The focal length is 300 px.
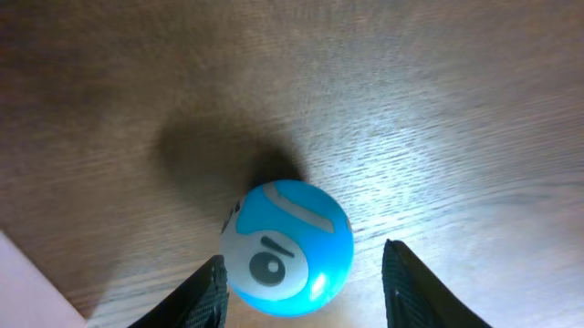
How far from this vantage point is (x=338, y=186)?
0.538 feet

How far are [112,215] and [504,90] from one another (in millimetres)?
210

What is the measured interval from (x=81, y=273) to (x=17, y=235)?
3.6 centimetres

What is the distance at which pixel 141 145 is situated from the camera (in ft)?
0.42

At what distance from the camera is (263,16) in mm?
114

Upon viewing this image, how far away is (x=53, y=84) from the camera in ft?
0.36

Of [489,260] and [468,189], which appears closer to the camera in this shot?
[468,189]

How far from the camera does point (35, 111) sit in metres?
0.11

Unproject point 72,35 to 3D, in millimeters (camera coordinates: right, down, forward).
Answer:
(-77, -45, 104)

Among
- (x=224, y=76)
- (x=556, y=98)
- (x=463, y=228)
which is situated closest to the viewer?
(x=224, y=76)

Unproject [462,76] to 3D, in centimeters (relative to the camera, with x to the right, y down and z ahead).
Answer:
(8.6, -4.3, 14.6)

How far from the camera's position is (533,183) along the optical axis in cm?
19.8

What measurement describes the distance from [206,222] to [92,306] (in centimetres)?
8.9

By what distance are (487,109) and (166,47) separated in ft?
0.53

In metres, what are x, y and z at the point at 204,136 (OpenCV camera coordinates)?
(-0.038, -0.012, 0.133)

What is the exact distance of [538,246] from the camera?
240 millimetres

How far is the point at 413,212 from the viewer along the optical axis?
0.19 metres

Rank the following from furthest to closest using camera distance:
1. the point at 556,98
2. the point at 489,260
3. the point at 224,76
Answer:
1. the point at 489,260
2. the point at 556,98
3. the point at 224,76

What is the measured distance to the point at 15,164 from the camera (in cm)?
12.2

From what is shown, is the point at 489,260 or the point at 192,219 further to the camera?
the point at 489,260

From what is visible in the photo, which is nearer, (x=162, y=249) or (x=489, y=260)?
(x=162, y=249)

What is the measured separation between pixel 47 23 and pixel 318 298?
0.14 meters

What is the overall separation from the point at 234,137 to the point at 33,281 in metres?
0.12
